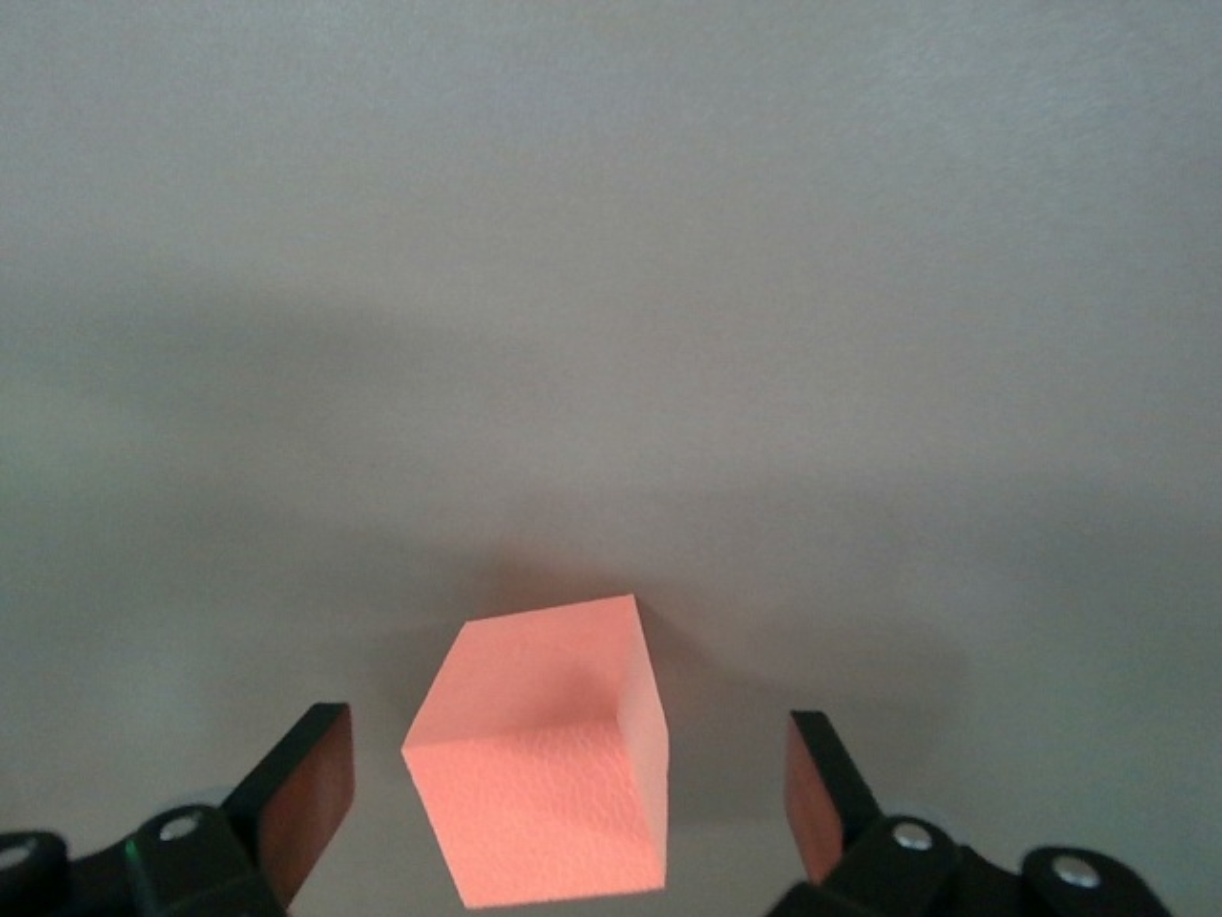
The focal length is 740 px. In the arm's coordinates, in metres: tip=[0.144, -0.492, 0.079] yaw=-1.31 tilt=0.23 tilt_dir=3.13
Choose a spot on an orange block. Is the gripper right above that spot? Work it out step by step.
Orange block: at (547, 751)
Where the gripper would land: (575, 717)
Offset right in the picture ≈ -0.006 m
Offset up in the picture ≈ -0.006 m
Picture right, in the arm's axes = (cos(yaw), sin(yaw)) = (cos(-1.31), sin(-1.31)) = (0.258, -0.966)
Picture up, in the arm's axes = (-sin(yaw), cos(yaw)) = (0.966, 0.258)
Move = offset right × picture right + offset up × picture up = -0.006 × (0.258, -0.966) + (-0.006) × (0.966, 0.258) = (-0.007, 0.004) m
New position = tip + move = (0.144, -0.492) + (-0.007, 0.004) = (0.137, -0.488) m
Length of the move = √((-0.007)² + 0.004²) = 0.008 m
Lined up (within 0.02 m)? 0.008 < 0.02, so yes
